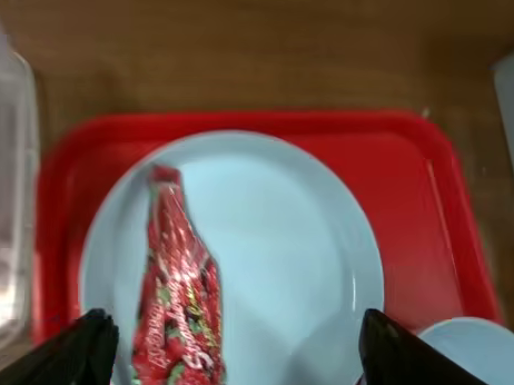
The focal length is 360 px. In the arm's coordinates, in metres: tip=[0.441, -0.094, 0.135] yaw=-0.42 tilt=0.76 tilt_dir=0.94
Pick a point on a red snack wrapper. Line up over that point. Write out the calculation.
Red snack wrapper: pixel (177, 359)
Spot straight below the gripper: (194, 316)
Offset right in the image: about -0.009 m
Offset up in the image: about -0.025 m
Image right, in the arm's axes = (cos(yaw), sin(yaw)) = (cos(-0.42), sin(-0.42)) = (0.913, -0.408)
Image up, in the arm's axes = (-sin(yaw), cos(yaw)) = (0.408, 0.913)
Move = offset right * image right + offset up * image up = -0.009 * (0.913, -0.408) + (-0.025) * (0.408, 0.913) = (-0.018, -0.019) m
New position = tip + move = (0.441, -0.094) + (-0.018, -0.019) = (0.423, -0.113) m
Length of the move = sqrt((-0.018)^2 + (-0.019)^2) = 0.026 m
Already lined up (within 0.02 m)? 0.026 >= 0.02, so no
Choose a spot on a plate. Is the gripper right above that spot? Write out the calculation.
Plate: pixel (276, 214)
Spot straight below the gripper: (194, 316)
Offset right in the image: about 0.053 m
Offset up in the image: about 0.067 m
Image right, in the arm's axes = (cos(yaw), sin(yaw)) = (cos(-0.42), sin(-0.42)) = (0.913, -0.408)
Image up, in the arm's axes = (-sin(yaw), cos(yaw)) = (0.408, 0.913)
Move = offset right * image right + offset up * image up = 0.053 * (0.913, -0.408) + 0.067 * (0.408, 0.913) = (0.076, 0.040) m
New position = tip + move = (0.441, -0.094) + (0.076, 0.040) = (0.517, -0.054) m
Length of the move = sqrt(0.076^2 + 0.040^2) = 0.086 m
Lined up (within 0.02 m)? 0.086 >= 0.02, so no
